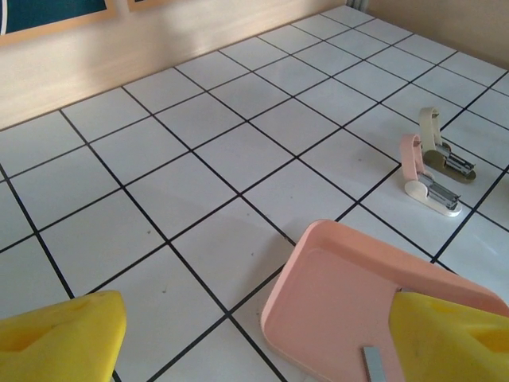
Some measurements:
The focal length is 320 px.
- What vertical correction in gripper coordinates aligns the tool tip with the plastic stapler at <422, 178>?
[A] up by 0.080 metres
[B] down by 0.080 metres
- B
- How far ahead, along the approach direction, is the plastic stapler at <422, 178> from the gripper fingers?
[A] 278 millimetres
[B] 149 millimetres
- A
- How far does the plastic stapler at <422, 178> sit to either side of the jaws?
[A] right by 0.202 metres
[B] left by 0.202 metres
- A
